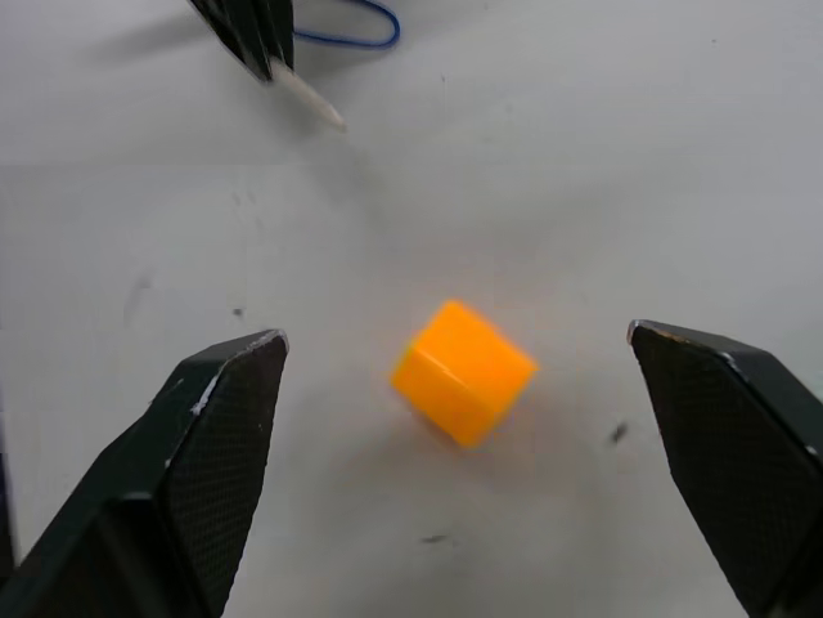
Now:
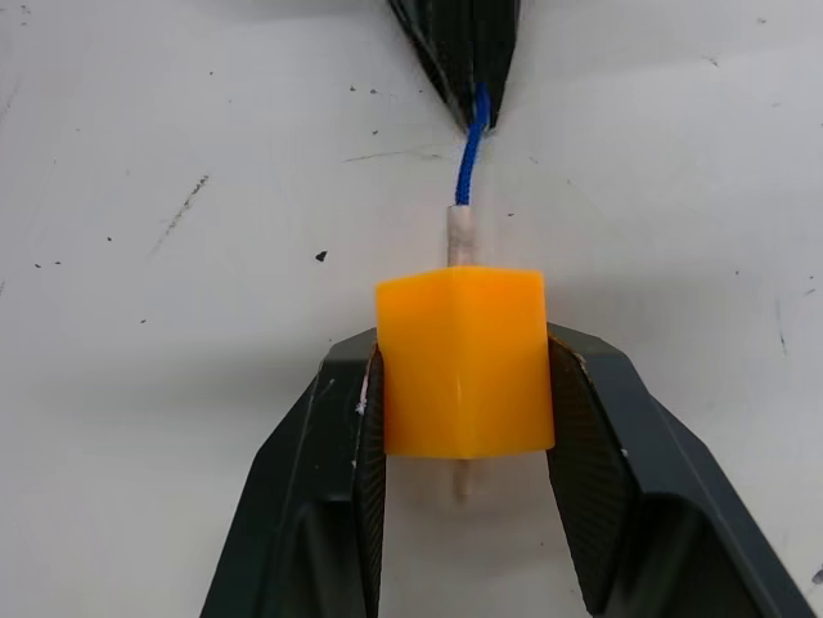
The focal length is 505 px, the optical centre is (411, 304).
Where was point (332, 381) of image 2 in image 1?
on the gripper
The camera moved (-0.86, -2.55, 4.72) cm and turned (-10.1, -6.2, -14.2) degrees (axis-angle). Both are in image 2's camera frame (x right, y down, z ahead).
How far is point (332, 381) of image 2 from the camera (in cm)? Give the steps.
In image 1: it moves with the camera, so can't triangulate
Depth by eye ≈ 7.5 cm
